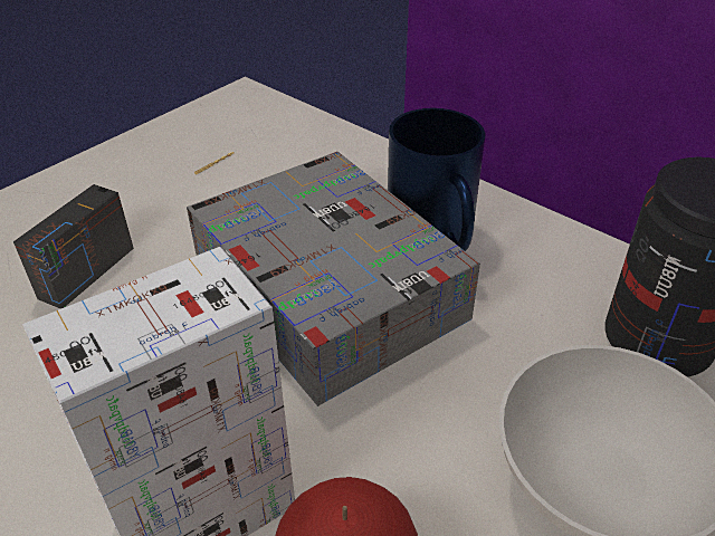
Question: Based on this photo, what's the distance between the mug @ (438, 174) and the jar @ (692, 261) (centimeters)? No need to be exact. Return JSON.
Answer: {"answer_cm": 21}

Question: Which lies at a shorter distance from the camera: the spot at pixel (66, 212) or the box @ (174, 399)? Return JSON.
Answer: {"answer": "box @ (174, 399)"}

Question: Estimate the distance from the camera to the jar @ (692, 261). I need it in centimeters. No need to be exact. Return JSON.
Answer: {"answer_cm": 45}

